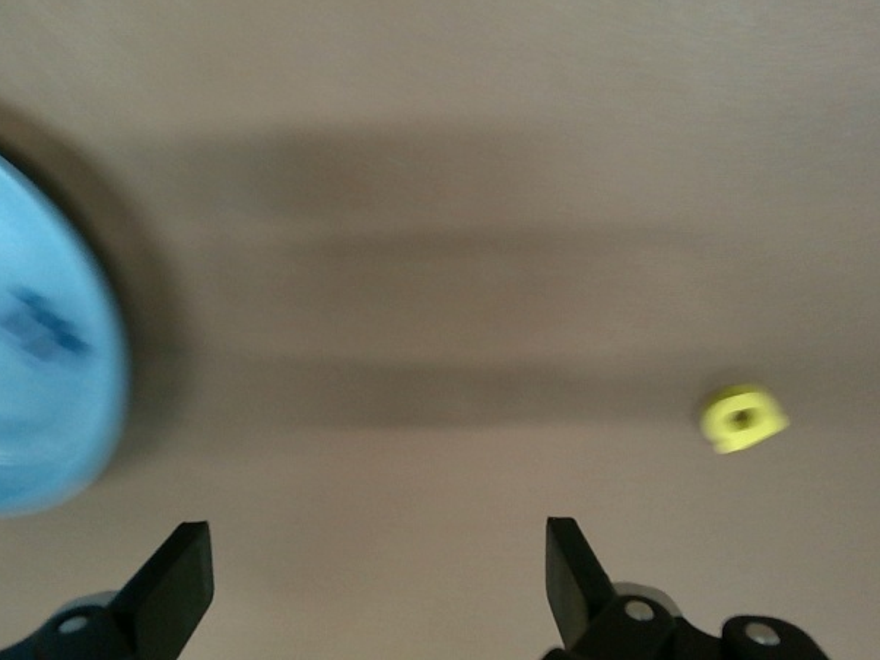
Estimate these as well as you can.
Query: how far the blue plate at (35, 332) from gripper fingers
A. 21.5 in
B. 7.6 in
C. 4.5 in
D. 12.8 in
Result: B.
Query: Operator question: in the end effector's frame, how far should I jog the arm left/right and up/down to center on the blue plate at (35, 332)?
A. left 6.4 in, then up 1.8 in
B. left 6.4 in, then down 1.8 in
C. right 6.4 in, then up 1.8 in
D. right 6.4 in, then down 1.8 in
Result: A.
